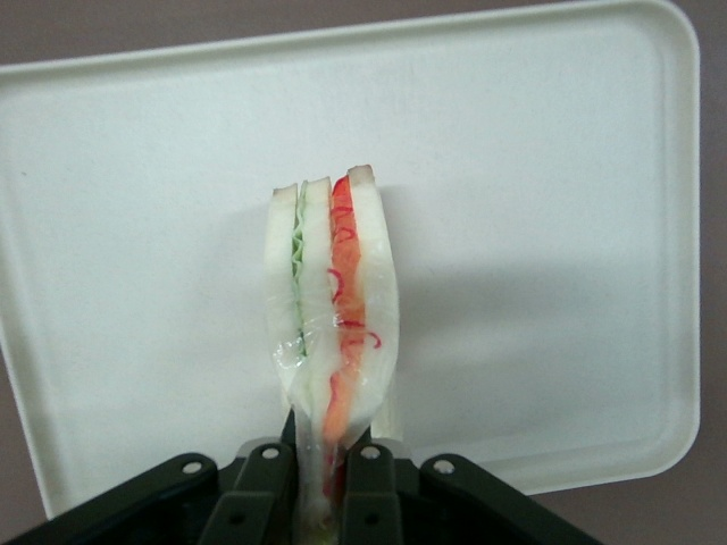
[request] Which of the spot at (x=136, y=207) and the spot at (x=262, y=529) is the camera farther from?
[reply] the spot at (x=136, y=207)
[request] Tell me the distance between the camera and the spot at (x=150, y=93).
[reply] approximately 22.5 cm
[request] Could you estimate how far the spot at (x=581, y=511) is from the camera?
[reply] approximately 27.4 cm
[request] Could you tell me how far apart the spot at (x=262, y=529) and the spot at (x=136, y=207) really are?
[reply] approximately 20.1 cm
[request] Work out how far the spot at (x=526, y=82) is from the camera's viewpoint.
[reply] approximately 23.3 cm
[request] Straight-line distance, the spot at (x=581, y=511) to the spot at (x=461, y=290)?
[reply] approximately 16.3 cm
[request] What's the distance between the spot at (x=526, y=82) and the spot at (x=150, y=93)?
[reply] approximately 19.6 cm
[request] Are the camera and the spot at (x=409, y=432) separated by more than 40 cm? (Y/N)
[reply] N
